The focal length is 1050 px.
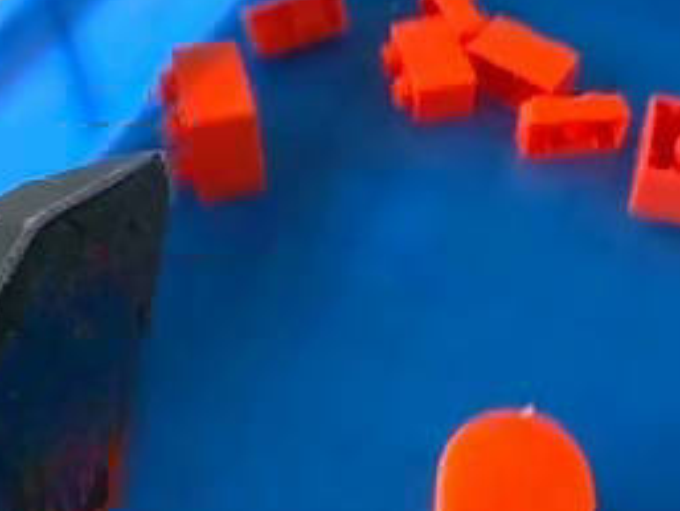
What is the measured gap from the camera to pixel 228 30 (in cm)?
32.4

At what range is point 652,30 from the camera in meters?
0.323

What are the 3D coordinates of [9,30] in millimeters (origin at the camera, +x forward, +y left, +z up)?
(246, 76, 52)

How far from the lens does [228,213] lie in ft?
0.916

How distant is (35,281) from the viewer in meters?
0.073

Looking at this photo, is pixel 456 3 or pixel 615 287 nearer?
pixel 615 287

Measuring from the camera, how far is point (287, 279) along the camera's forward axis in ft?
0.873

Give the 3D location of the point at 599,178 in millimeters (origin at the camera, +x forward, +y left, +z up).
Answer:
(284, -72, 21)

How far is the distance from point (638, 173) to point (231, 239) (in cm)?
10.6

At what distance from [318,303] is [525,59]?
9.5 cm

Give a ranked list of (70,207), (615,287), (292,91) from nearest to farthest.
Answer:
(70,207), (615,287), (292,91)

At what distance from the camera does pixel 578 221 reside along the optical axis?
275mm

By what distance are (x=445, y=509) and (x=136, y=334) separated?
0.117 meters

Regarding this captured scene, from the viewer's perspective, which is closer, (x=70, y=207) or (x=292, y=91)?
(x=70, y=207)

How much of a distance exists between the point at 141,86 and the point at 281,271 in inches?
2.96

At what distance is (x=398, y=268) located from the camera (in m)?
0.267

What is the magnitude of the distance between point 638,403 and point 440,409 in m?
0.046

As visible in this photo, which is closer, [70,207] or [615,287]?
[70,207]

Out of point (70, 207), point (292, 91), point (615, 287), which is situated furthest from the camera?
point (292, 91)

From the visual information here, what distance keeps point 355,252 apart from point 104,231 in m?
0.187

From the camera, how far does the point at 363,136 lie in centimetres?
29.6

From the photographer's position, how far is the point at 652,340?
0.252 metres

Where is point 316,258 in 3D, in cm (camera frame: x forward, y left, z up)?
(27.0, 0.6, -0.1)
